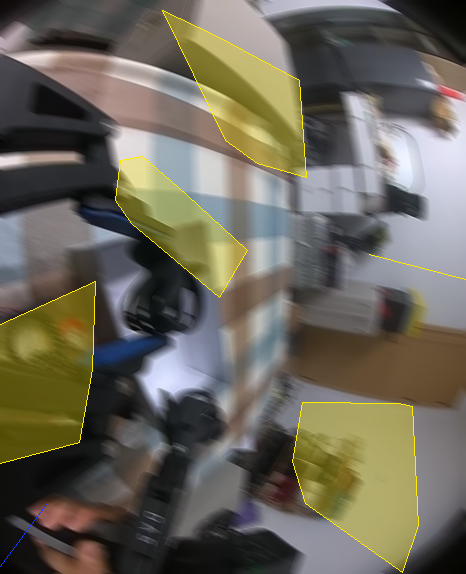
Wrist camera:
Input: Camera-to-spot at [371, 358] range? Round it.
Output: 67 inches
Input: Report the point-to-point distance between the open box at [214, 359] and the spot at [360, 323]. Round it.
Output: 58 inches
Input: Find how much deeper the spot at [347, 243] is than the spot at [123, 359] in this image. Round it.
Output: 57 inches
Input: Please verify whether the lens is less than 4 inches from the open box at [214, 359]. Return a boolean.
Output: false
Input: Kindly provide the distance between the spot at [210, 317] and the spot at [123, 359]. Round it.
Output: 5 inches
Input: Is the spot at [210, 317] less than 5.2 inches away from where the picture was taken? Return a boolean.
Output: false
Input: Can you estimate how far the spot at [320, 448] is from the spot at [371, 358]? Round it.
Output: 42 inches
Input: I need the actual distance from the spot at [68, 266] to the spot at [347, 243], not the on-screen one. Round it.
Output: 71 inches
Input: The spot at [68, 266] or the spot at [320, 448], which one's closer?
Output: the spot at [68, 266]
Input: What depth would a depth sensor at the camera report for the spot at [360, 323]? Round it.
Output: 51 inches
